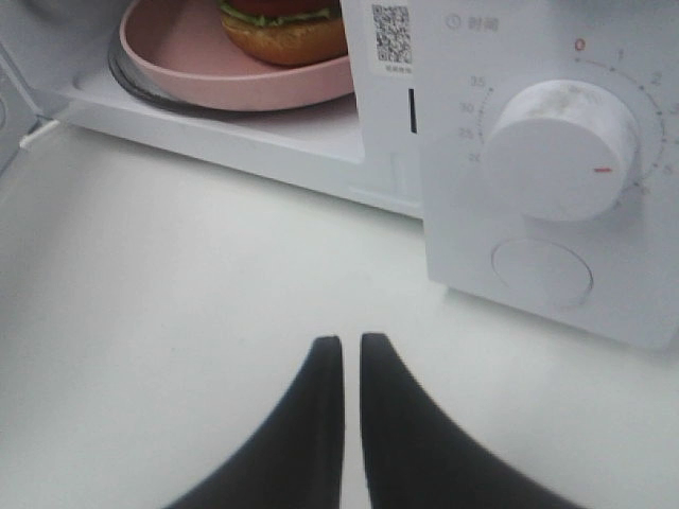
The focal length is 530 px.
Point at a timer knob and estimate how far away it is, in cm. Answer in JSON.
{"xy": [562, 143], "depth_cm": 13.3}
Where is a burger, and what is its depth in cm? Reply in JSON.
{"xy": [283, 32], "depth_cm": 31.2}
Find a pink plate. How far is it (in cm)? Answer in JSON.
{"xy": [175, 39], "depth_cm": 37.1}
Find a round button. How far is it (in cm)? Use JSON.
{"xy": [541, 270], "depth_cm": 19.3}
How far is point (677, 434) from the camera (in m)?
0.195
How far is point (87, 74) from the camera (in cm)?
38.4
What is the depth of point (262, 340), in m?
0.252
